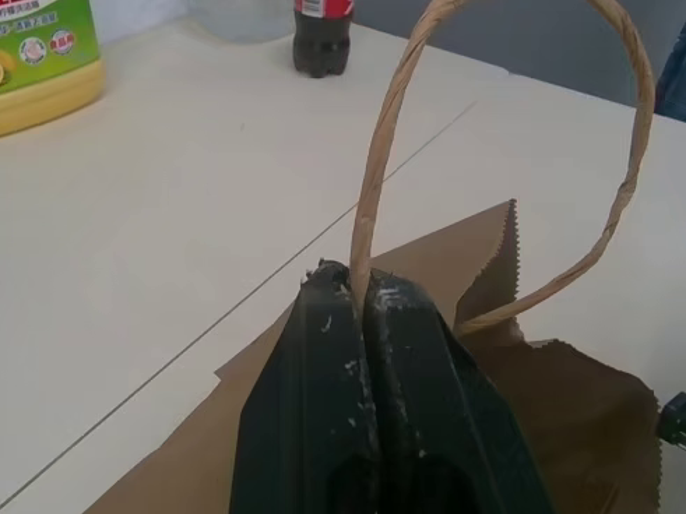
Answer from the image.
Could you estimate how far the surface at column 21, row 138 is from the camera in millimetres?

472

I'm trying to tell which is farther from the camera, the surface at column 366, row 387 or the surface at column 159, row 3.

surface at column 159, row 3

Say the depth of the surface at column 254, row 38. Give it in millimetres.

651

